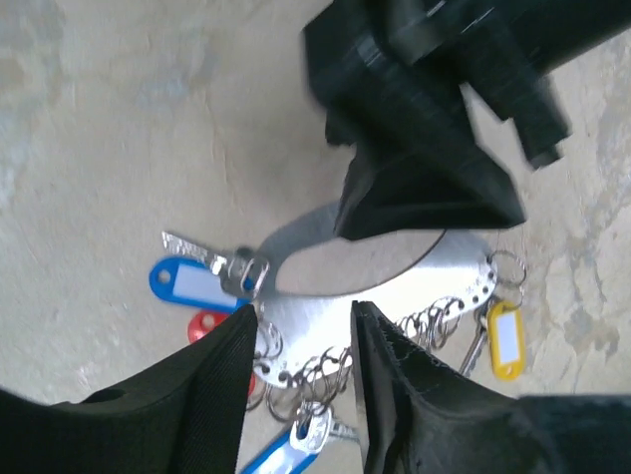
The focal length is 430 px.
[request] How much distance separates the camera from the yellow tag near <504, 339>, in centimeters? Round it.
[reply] Approx. 26 centimeters.
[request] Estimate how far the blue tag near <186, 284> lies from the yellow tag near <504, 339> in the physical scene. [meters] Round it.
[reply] Approx. 0.19 meters.
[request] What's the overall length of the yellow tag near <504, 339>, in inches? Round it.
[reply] Approx. 2 inches.
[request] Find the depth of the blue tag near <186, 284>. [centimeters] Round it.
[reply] Approx. 20 centimeters.
